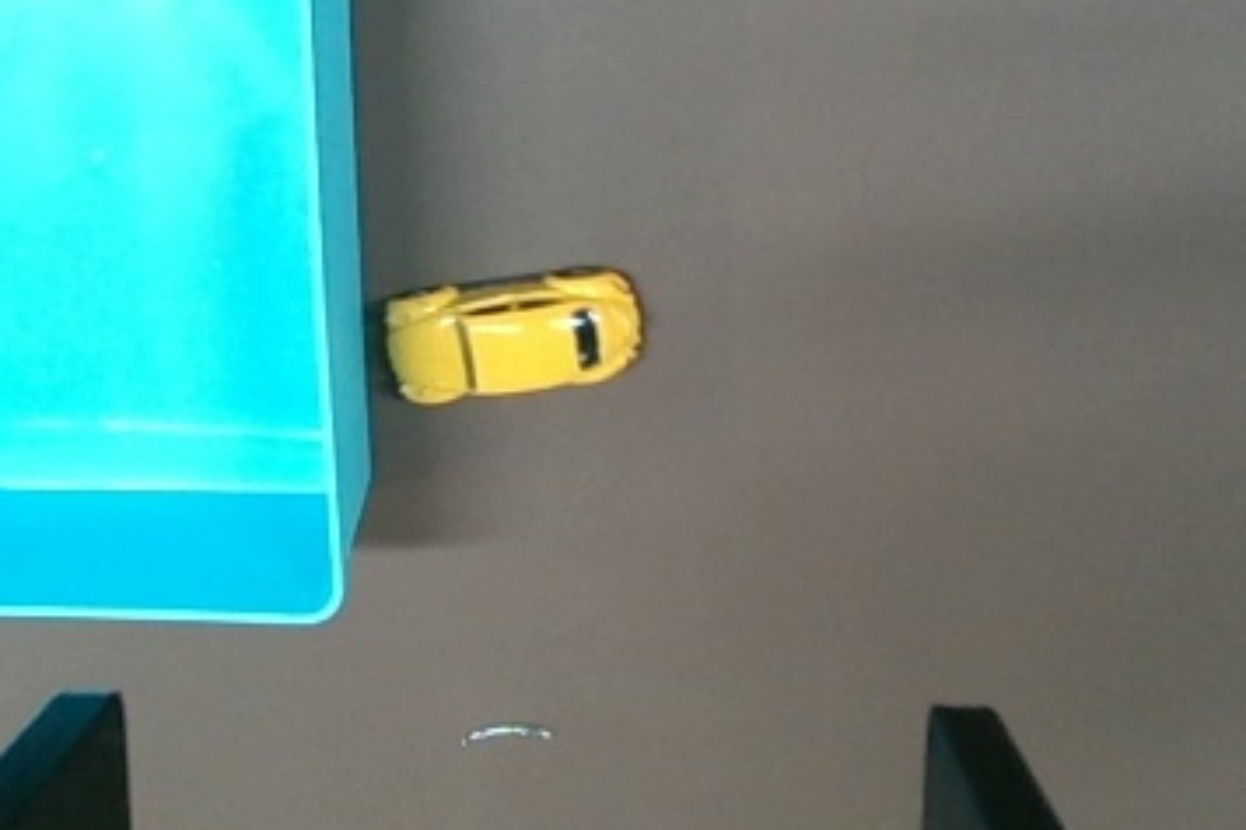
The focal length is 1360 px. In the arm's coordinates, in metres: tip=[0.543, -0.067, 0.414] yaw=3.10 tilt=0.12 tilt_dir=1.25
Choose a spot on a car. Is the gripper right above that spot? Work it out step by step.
Car: pixel (505, 341)
Going straight down, the gripper lands at: (620, 216)
Error right in the image ≈ -0.047 m
Error up in the image ≈ -0.046 m
Image right, in the arm's axes = (cos(yaw), sin(yaw)) = (cos(3.10), sin(3.10)) = (-0.999, 0.042)
Image up, in the arm's axes = (-sin(yaw), cos(yaw)) = (-0.042, -0.999)
Move = error right · image right + error up · image up = -0.047 · (-0.999, 0.042) + (-0.046) · (-0.042, -0.999) = (0.049, 0.044) m
New position = tip + move = (0.543, -0.067) + (0.049, 0.044) = (0.592, -0.023) m
Distance to move = √(0.049² + 0.044²) = 0.066 m
Lined up (within 0.02 m)? 0.066 ≥ 0.02, so no
